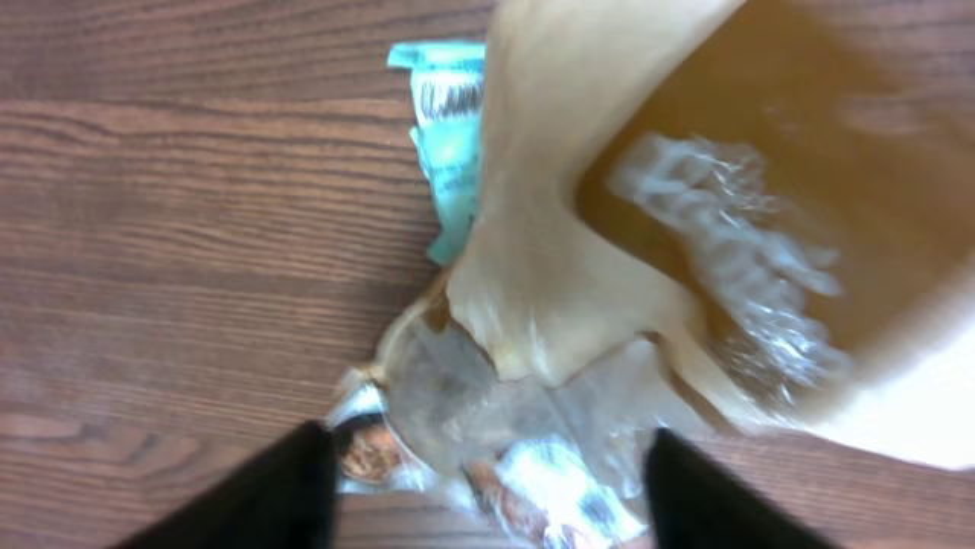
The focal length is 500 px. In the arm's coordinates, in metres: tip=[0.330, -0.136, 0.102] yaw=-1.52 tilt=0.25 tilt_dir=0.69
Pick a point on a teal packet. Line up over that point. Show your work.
Teal packet: pixel (445, 63)
Where the gripper would land: (528, 292)
Gap right in the image ~ -0.032 m
Gap up in the image ~ 0.086 m
Image right, in the arm's axes = (cos(yaw), sin(yaw)) = (cos(-1.52), sin(-1.52)) = (0.051, -0.999)
Image up, in the arm's axes = (-sin(yaw), cos(yaw)) = (0.999, 0.051)
Move = gap right * image right + gap up * image up = -0.032 * (0.051, -0.999) + 0.086 * (0.999, 0.051) = (0.084, 0.036) m
New position = tip + move = (0.330, -0.136) + (0.084, 0.036) = (0.414, -0.100) m
Distance to move = sqrt(0.084**2 + 0.036**2) = 0.091 m
Lined up before moving (within 0.02 m)? 0.091 >= 0.02, so no
